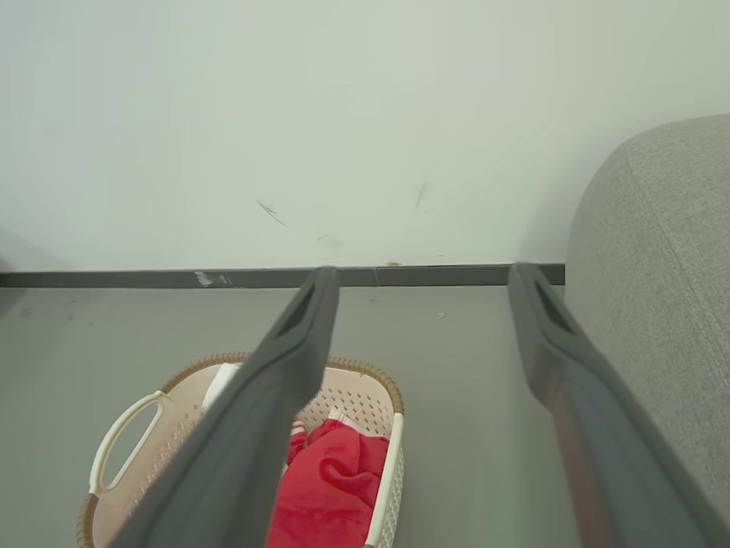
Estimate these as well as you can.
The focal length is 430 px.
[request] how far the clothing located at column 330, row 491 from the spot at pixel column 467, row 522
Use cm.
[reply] 16.0
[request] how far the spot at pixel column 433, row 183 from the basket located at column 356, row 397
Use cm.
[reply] 31.3
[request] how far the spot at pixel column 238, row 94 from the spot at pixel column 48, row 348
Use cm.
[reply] 63.4
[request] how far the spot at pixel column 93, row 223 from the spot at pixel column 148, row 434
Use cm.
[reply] 52.4
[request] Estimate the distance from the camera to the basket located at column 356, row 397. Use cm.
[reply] 50.9
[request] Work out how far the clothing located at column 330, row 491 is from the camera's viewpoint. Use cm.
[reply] 44.8
